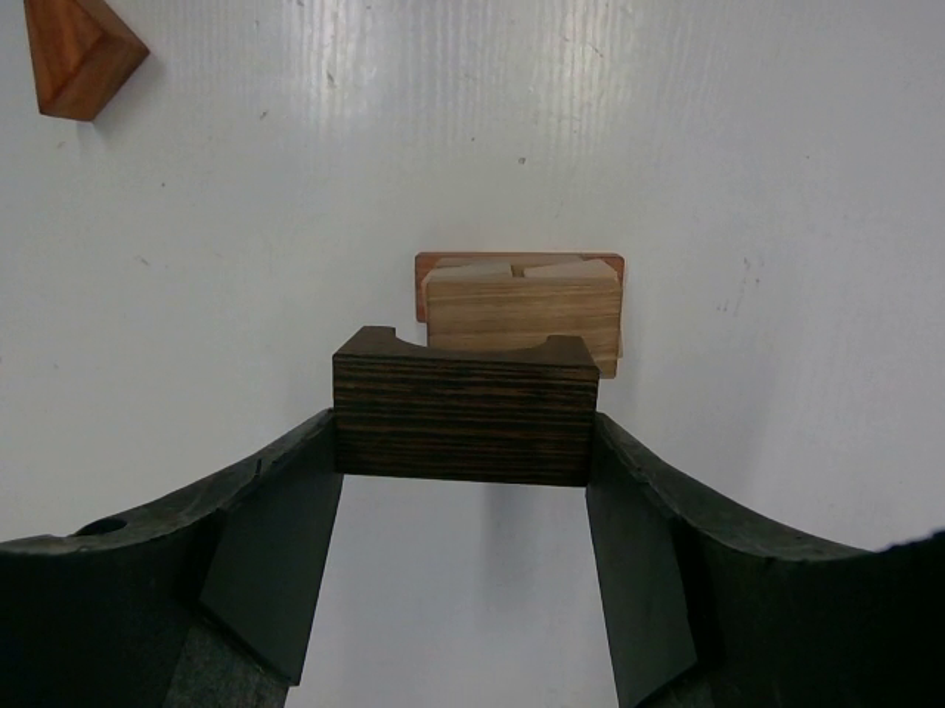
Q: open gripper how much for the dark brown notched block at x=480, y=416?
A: Roughly 29 mm
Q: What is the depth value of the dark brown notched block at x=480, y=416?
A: Roughly 130 mm
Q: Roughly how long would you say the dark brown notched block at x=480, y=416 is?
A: Roughly 59 mm
